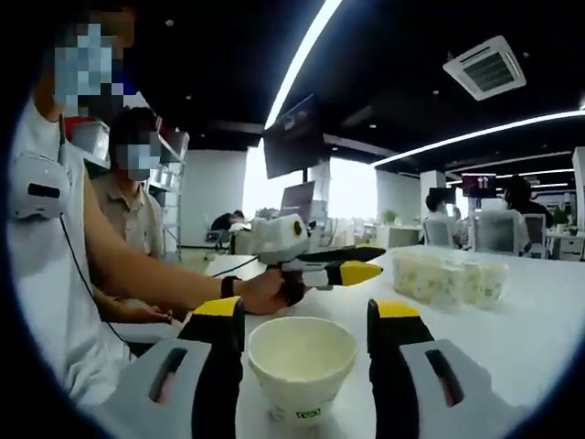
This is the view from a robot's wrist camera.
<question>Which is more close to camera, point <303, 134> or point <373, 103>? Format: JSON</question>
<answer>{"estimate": "point <303, 134>"}</answer>
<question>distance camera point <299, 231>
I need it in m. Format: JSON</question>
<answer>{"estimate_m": 0.296}</answer>
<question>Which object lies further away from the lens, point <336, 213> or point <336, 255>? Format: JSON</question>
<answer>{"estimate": "point <336, 213>"}</answer>
